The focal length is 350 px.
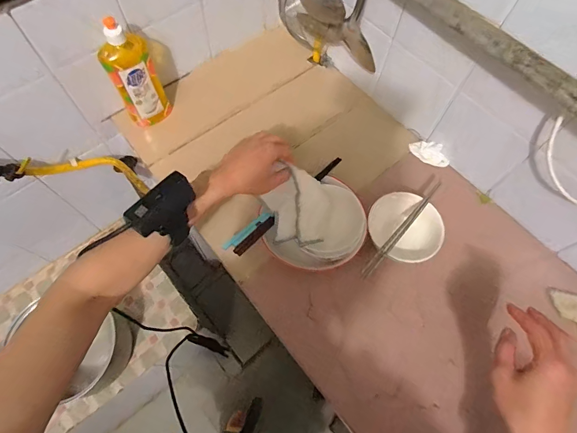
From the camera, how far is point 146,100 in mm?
659

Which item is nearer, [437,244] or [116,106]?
[437,244]

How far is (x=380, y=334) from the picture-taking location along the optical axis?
1.848 ft

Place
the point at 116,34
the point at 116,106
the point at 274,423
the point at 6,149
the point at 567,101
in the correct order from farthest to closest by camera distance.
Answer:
the point at 274,423 > the point at 116,106 > the point at 6,149 > the point at 116,34 > the point at 567,101

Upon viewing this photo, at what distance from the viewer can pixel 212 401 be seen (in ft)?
4.08

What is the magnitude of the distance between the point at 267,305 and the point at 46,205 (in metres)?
0.60

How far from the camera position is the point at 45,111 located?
626 mm

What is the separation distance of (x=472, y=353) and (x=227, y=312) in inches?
37.59

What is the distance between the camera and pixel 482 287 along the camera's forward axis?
59.5 centimetres

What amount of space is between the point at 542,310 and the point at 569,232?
0.13m

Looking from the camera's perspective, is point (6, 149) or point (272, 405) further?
point (272, 405)

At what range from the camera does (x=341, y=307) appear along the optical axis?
58.3 centimetres

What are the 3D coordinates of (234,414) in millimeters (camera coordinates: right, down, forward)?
(-188, 682, 1207)

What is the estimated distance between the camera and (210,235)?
0.64 m

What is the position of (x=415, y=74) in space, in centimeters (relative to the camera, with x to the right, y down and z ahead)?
(22.9, -25.8, 64.8)

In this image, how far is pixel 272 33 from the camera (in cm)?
83.2

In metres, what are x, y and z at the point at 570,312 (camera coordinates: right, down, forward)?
(0.460, 0.157, 0.590)

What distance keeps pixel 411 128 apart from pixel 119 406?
3.999 feet

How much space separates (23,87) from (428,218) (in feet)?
2.32

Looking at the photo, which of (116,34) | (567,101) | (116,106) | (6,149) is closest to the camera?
(567,101)

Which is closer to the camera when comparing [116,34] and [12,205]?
[116,34]

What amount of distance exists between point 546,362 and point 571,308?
13.47 inches

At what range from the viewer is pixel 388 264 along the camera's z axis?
0.60m
